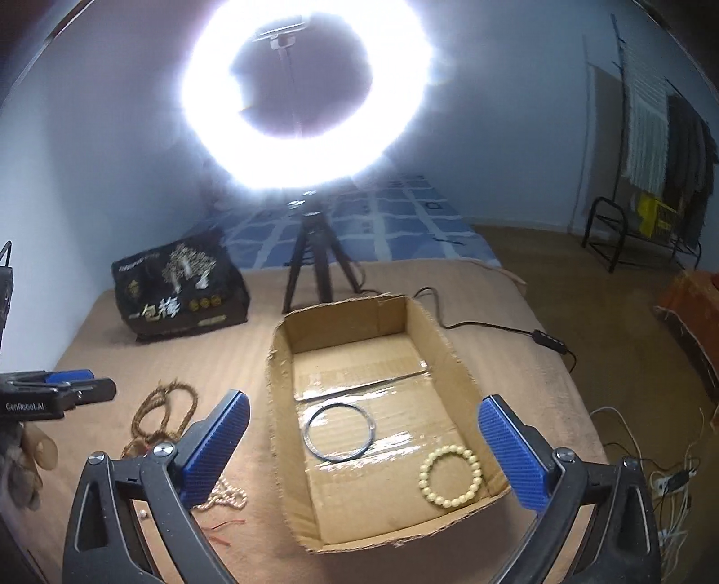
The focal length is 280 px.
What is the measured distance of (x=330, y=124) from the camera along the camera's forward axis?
9.33 inches

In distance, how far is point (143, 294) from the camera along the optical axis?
0.34 meters

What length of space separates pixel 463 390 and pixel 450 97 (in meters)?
1.58

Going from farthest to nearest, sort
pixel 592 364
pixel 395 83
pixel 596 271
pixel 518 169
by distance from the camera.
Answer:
1. pixel 518 169
2. pixel 596 271
3. pixel 592 364
4. pixel 395 83

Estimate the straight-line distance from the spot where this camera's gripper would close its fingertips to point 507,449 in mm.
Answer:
72

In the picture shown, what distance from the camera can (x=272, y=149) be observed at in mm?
258

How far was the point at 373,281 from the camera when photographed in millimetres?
483

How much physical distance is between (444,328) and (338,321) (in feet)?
0.50

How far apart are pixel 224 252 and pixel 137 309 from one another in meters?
0.19

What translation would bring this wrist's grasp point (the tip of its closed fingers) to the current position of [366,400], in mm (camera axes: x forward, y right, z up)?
(161, 4, -59)

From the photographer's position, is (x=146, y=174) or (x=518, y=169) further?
(x=518, y=169)

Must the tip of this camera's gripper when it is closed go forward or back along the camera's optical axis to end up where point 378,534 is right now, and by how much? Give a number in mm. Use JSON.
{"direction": "forward", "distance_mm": 46}

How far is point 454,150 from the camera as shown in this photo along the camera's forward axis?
132.4cm

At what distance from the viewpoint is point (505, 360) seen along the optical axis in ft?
1.06

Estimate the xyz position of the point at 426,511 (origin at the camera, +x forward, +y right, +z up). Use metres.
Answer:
(0.187, 0.055, -0.170)

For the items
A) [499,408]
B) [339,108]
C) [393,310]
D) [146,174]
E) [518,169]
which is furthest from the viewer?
[518,169]

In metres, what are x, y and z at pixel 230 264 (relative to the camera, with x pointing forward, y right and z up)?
(0.370, -0.193, 0.070)

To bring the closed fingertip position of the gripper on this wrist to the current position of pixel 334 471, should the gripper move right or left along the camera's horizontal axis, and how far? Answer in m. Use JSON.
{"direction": "left", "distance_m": 0.026}

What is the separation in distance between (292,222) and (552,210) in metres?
1.71

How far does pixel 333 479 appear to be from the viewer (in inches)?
8.62

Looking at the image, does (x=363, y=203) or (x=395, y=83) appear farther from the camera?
(x=363, y=203)

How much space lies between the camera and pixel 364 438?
0.832 feet

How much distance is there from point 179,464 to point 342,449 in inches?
8.21

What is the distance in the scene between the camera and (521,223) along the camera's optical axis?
5.139 ft

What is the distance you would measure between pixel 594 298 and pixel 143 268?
5.143 feet

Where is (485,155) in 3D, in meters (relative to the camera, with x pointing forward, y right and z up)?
(1.320, 0.728, 0.922)

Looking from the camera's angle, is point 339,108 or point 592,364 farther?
point 592,364
